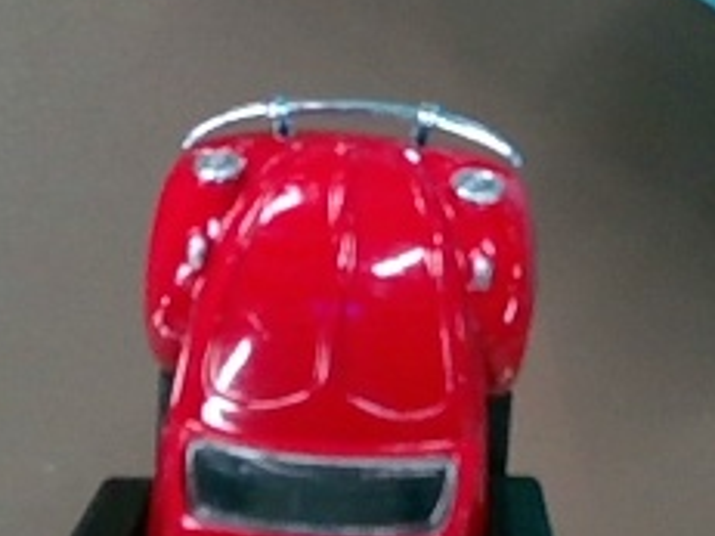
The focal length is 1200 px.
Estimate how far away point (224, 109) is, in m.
0.328
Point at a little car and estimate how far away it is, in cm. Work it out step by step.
Position in the image: (338, 261)
Edge pixels: (157, 471), (487, 485)
Size in the image = √((487 - 157)² + (485 - 471)²) = 330 px
Physical size ≈ 3.5 cm
Depth = focal length · physical size / size in the image = 1200 · 3.5 / 330 = 12.7 cm
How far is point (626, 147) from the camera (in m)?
0.334
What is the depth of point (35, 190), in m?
0.328
